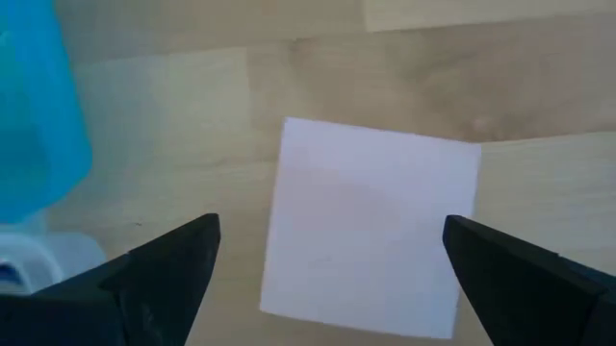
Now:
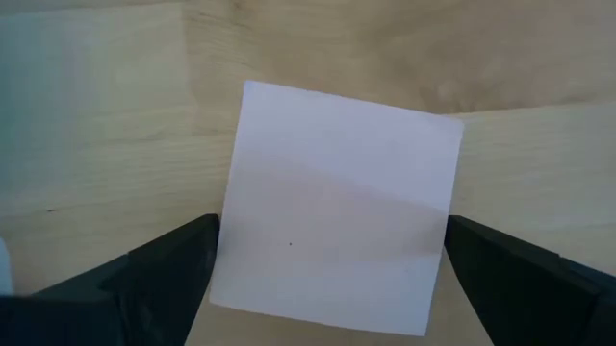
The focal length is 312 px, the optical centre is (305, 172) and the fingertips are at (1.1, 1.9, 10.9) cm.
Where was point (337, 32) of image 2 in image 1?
[383, 70]
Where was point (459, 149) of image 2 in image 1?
[478, 170]
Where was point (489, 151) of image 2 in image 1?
[520, 176]
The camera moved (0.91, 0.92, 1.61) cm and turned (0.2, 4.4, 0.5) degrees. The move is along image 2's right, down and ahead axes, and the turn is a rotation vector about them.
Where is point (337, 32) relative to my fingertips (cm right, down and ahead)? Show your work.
Match in image 1: (383, 70)
Lens distortion: small
Without the rotation = (383, 70) rotated by (-0.2, -4.4, -0.5) degrees = (357, 72)
Disparity in y = 72 − 32 = 40 px
Pixels from centre = 72 − 172 = -100 px
Depth = (focal length × move down − pixels from centre × move ahead) / disparity = (312 × 0.92 − (-100) × 1.61) / 40 = (287.04 − (-161)) / 40 = 448.04 / 40 = 11.2 cm
Right of the camera = (x − centre x) × depth / focal length = (337 − 305) × 11.2 / 312 = 1.1 cm
Down from the camera = (y − centre y) × depth / focal length = (32 − 172) × 11.2 / 312 = -5.0 cm
From the fingertips = (right, down, depth) − fingertips = (1.1, -5.0, 11.2) − (1.1, 1.9, 10.9) = (0.0, -6.9, 0.3) cm
Would the fingertips close on that exact spot? no
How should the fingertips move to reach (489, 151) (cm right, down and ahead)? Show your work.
Match in image 1: (520, 176)
Lens distortion: small
Without the rotation = (520, 176) rotated by (-0.2, -4.4, -0.5) degrees = (486, 175)
Disparity in y = 175 − 151 = 24 px
Pixels from centre = 175 − 172 = 3 px
Depth = (focal length × move down − pixels from centre × move ahead) / disparity = (312 × 0.92 − 3 × 1.61) / 24 = (287.04 − 4.83) / 24 = 282.21 / 24 = 11.8 cm
Right of the camera = (x − centre x) × depth / focal length = (489 − 305) × 11.8 / 312 = 7.0 cm
Down from the camera = (y − centre y) × depth / focal length = (151 − 172) × 11.8 / 312 = -0.8 cm
From the fingertips = (right, down, depth) − fingertips = (7.0, -0.8, 11.8) − (1.1, 1.9, 10.9) = (5.9, -2.7, 0.9) cm
Would the fingertips close on that exact spot? no
